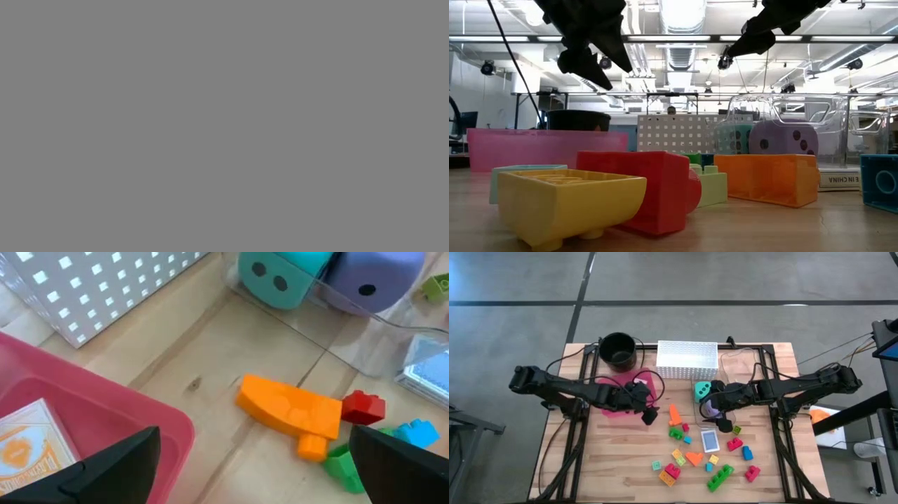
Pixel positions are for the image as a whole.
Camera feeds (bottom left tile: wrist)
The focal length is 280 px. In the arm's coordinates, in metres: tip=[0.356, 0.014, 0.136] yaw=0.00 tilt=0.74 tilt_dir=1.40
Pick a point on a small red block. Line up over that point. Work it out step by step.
Small red block: pixel (362, 406)
Spot straight below the gripper: (218, 471)
Offset right in the picture ≈ 0.132 m
Offset up in the picture ≈ 0.058 m
Picture right, in the arm's axes = (cos(yaw), sin(yaw)) = (cos(0.00), sin(0.00)) = (1.000, 0.000)
Picture up, in the arm's axes = (-sin(yaw), cos(yaw)) = (0.000, 1.000)
Move = offset right * picture right + offset up * picture up = 0.132 * (1.000, 0.000) + 0.058 * (0.000, 1.000) = (0.132, 0.058) m
New position = tip + move = (0.356, 0.014) + (0.132, 0.058) = (0.488, 0.072) m
Length of the move = sqrt(0.132^2 + 0.058^2) = 0.144 m
Lined up already (within 0.02 m)? 0.144 >= 0.02, so no
